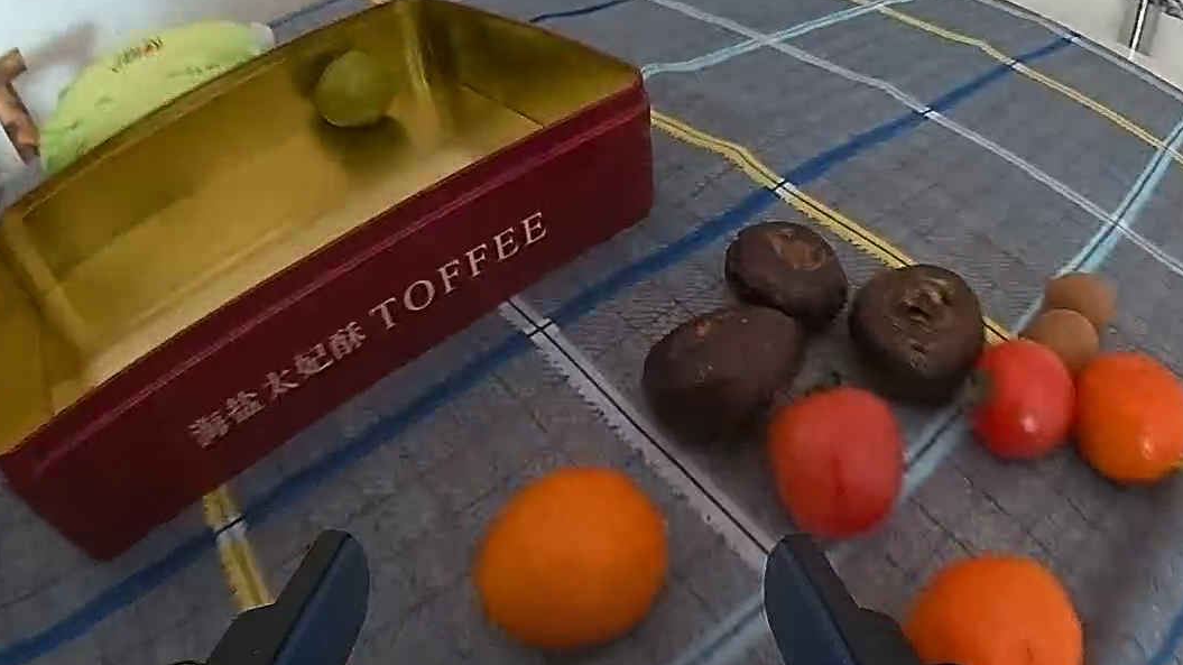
- the tangerine at (570, 562) breadth (cm): 3.7
